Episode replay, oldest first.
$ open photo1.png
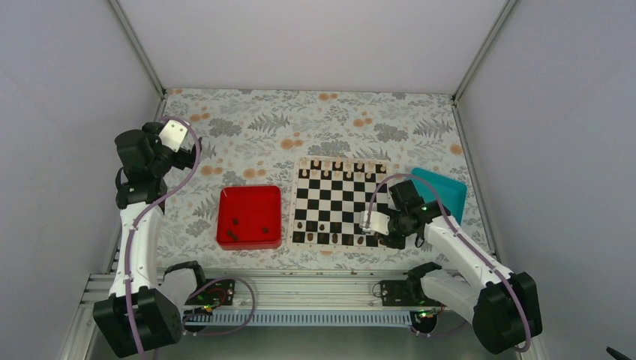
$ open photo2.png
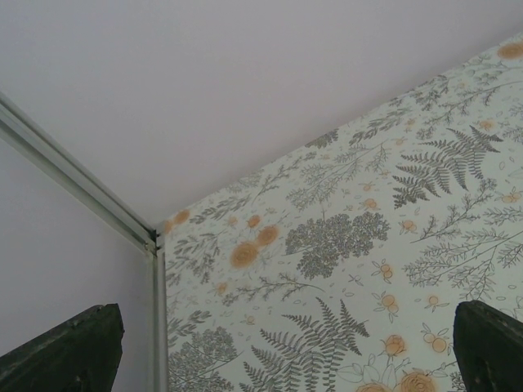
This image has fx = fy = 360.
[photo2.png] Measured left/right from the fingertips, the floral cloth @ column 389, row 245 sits 11.8 centimeters to the right.
